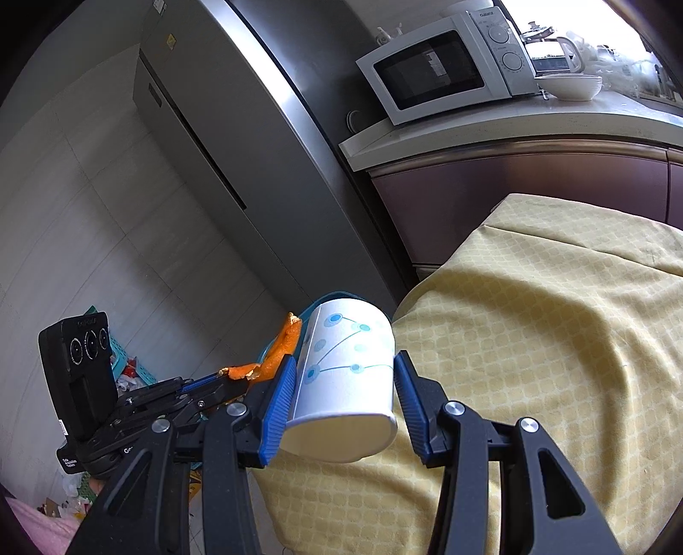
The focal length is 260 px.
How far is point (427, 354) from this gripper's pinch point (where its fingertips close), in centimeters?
9.6

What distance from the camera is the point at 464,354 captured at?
181 mm

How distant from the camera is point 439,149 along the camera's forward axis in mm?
450

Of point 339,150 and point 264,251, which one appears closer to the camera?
point 339,150

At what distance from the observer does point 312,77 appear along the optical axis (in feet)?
1.699

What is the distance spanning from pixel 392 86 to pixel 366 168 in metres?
0.282

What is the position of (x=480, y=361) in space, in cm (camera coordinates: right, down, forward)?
(10.0, 4.8, 17.0)

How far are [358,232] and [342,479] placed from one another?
0.613 m

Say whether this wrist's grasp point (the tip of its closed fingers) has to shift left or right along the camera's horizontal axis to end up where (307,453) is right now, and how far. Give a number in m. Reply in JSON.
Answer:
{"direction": "left", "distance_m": 0.018}

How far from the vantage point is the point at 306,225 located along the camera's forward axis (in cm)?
78.7

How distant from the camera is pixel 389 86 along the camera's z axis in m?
0.555

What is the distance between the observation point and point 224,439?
0.062 metres

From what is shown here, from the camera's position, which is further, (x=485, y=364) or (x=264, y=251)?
(x=264, y=251)

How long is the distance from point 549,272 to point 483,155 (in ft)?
1.129

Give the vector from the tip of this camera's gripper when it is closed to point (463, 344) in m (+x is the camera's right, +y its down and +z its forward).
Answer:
(0.092, 0.001, 0.058)

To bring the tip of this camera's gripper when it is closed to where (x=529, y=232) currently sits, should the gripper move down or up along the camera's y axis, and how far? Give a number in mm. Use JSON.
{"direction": "up", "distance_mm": 104}

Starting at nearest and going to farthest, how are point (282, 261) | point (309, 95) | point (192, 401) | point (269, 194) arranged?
point (192, 401), point (309, 95), point (269, 194), point (282, 261)

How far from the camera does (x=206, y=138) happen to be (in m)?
0.709

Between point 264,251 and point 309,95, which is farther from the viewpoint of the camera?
point 264,251

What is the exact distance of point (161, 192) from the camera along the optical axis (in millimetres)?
1037

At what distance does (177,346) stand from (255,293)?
0.558 m

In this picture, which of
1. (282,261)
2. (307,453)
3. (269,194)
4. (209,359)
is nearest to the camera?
(307,453)

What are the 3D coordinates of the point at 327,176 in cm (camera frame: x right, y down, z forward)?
(-3.9, -29.4, 59.7)

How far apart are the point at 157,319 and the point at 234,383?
4.281 feet

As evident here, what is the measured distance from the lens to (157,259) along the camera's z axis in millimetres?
1091

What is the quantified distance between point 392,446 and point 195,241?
139.1 centimetres

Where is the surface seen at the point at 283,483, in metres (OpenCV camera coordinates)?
(-0.048, 0.151, 0.167)
